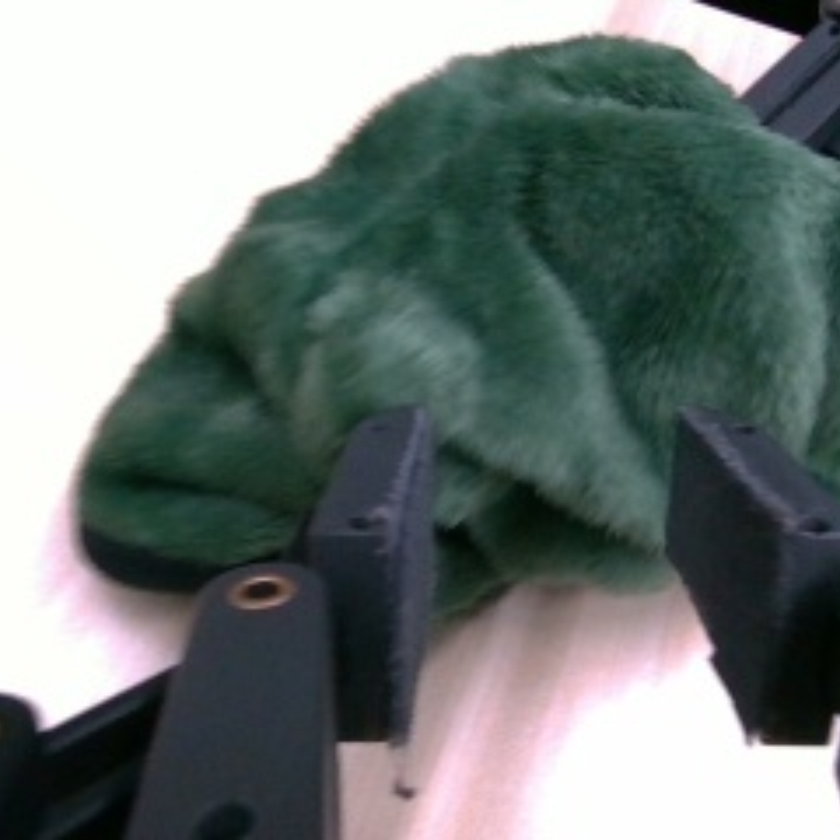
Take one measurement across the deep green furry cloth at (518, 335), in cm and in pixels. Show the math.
Physical span ~ 11.4 cm
Endpoints: (482, 59), (550, 580)
Span in pixels = sqrt((550 - 482)**2 + (580 - 59)**2) = 525 px
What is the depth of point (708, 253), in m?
0.136
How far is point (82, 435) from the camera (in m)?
0.179
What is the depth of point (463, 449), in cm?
13.8
